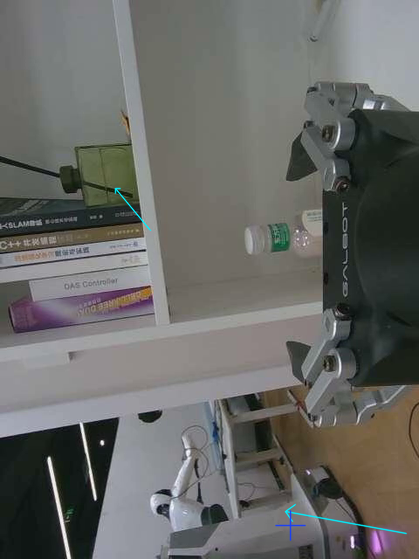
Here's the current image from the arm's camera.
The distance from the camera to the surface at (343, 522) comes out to 2.23 m.
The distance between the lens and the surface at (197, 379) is 0.74 m.
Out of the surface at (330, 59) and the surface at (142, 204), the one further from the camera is the surface at (330, 59).
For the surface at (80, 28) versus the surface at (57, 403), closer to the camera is the surface at (80, 28).
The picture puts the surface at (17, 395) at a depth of 0.69 m.
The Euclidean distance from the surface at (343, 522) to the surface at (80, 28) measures 2.83 m.
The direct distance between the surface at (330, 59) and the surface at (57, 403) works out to 0.83 m.
